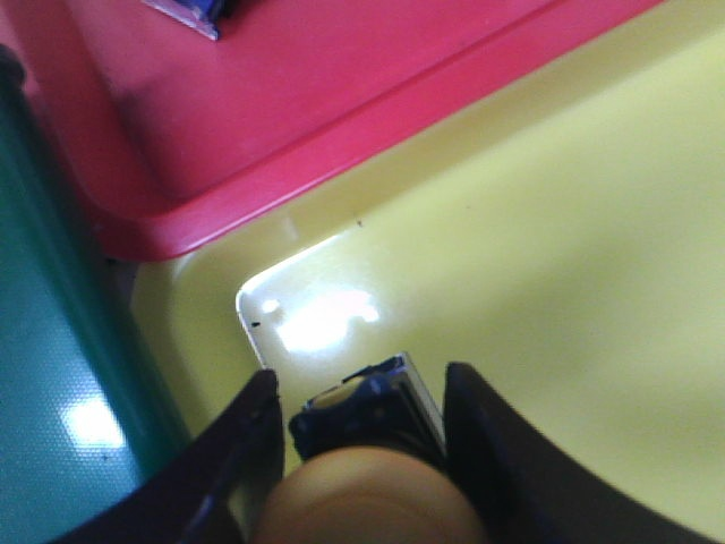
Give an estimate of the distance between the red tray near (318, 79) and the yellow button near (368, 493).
6.2 in.

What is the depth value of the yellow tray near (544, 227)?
7.7 in.

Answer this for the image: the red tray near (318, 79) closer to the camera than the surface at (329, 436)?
Nope.

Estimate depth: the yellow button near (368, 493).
3.4 in.

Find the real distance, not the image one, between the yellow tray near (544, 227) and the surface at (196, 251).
4.6 in.

